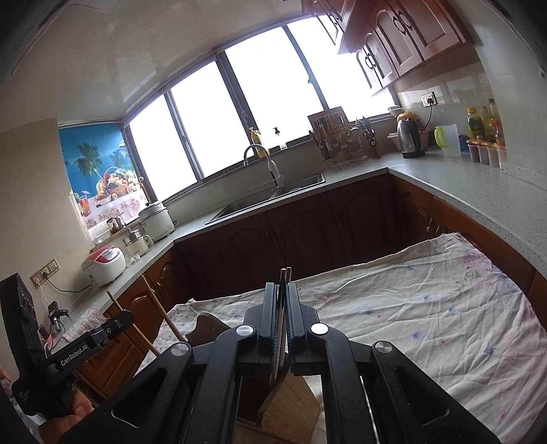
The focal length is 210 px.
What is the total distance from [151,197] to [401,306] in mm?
2454

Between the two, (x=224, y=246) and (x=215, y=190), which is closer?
(x=224, y=246)

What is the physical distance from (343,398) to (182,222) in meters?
2.184

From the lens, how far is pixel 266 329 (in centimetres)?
8.1

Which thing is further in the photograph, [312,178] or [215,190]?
[215,190]

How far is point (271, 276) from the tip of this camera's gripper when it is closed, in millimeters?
1253

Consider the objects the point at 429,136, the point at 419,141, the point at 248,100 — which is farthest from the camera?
the point at 248,100

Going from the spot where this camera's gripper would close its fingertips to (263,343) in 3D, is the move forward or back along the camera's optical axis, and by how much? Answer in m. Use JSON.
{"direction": "back", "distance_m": 0.055}

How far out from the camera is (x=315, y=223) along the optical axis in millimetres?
1160

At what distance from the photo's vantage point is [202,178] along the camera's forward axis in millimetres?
1938

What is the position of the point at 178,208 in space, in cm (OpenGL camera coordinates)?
(-99.9, 26.2, -194.9)

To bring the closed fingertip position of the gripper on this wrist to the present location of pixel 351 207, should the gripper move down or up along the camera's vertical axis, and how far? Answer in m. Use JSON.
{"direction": "up", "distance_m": 0.184}

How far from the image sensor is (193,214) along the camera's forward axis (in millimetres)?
1934

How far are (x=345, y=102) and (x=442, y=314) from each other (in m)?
1.766

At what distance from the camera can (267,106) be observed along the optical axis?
1.582m

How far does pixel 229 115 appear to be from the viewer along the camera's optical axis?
1.664m

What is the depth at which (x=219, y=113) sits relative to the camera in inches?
65.63

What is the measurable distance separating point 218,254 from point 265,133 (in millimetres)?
1035

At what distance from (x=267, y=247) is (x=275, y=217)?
20.7 centimetres

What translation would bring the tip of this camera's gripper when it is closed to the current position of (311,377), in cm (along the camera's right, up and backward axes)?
(4.7, -17.1, -12.3)

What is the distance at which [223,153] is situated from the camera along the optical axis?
182.4cm

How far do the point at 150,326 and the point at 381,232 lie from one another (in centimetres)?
143.0

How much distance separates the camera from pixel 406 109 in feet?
4.200

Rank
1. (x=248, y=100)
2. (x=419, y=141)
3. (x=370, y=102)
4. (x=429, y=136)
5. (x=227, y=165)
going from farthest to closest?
(x=227, y=165), (x=248, y=100), (x=370, y=102), (x=429, y=136), (x=419, y=141)

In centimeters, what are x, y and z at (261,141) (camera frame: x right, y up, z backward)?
(-13.2, 73.7, -154.9)

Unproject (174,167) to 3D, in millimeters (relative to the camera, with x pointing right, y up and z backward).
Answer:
(-1079, 694, -1930)
